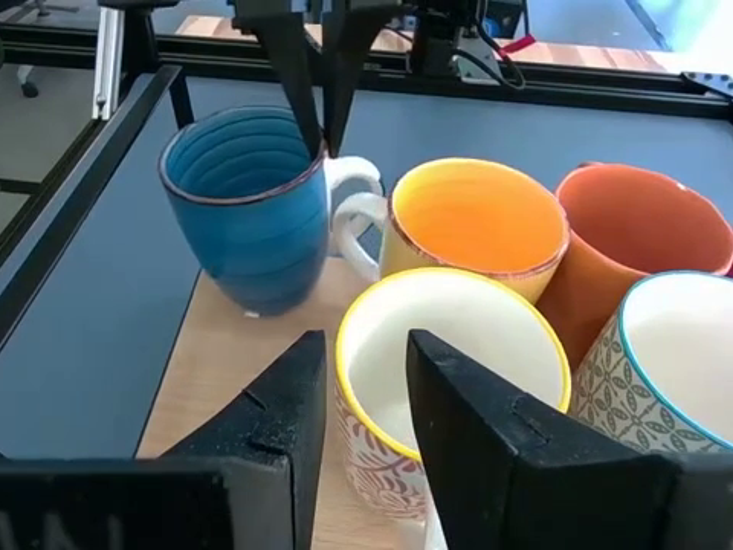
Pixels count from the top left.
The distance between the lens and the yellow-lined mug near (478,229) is 0.28 meters.
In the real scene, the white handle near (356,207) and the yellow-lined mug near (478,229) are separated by 0.07 meters, point to point.
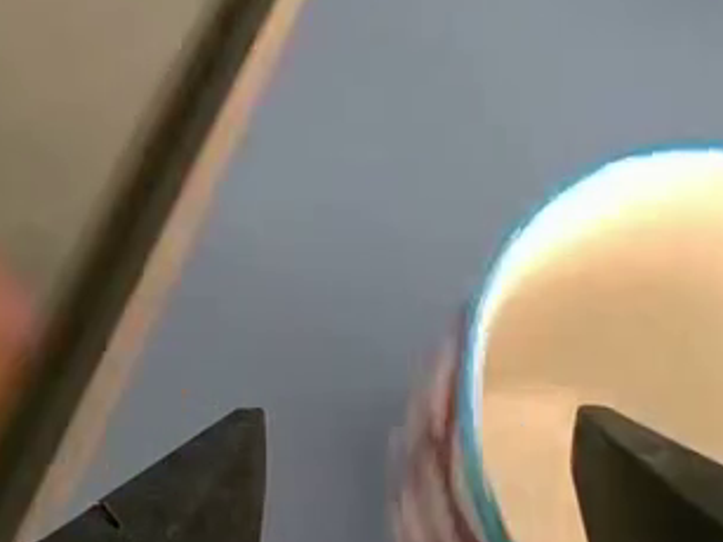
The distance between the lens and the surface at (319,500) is 0.18 meters.
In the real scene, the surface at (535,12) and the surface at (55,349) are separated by 0.18 meters, point to point.
